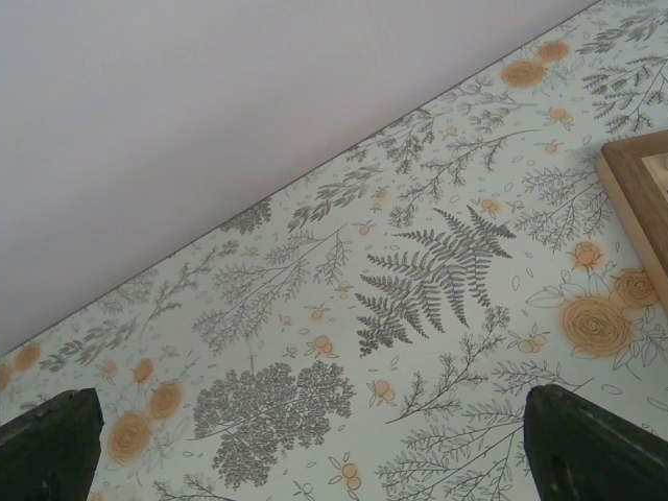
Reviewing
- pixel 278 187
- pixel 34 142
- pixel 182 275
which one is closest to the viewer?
pixel 34 142

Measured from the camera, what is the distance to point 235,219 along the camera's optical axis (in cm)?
45.5

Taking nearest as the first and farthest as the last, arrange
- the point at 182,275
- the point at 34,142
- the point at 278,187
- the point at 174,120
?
the point at 34,142
the point at 174,120
the point at 182,275
the point at 278,187

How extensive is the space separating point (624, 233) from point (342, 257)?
215 millimetres

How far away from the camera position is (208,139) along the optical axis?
15.63 inches

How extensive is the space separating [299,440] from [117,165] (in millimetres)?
269

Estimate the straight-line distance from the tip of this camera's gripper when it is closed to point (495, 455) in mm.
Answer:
246

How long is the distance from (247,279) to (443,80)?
28.8 centimetres

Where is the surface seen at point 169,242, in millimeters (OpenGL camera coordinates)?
(-169, 8, -453)

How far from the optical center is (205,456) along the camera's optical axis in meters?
0.335

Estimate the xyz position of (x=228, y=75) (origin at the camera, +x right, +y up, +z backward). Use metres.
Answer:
(-0.088, 0.144, -0.366)

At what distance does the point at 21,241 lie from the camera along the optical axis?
377 millimetres

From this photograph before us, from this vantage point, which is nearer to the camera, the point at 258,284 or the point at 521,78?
the point at 258,284

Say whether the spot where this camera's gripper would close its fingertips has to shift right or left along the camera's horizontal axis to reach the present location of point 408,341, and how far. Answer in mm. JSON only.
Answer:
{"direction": "right", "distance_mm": 61}

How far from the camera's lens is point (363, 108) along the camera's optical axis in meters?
0.454

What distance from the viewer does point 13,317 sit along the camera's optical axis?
16.77 inches

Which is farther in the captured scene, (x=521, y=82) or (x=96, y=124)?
(x=521, y=82)

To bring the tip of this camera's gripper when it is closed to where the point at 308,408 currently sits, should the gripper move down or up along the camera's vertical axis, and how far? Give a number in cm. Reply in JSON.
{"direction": "down", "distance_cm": 8.4}

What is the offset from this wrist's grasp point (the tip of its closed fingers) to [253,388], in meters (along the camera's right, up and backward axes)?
(-0.060, -0.076, -0.260)

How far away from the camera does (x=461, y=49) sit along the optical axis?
46.2 cm

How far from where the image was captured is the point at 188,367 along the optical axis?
1.240 ft

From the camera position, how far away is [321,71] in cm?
40.4

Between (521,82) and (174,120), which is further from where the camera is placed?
(521,82)

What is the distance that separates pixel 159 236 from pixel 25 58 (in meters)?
0.197

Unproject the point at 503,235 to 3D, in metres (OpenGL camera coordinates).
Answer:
(0.135, 0.012, -0.373)

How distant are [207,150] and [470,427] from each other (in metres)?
0.309

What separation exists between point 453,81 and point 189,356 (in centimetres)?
38.4
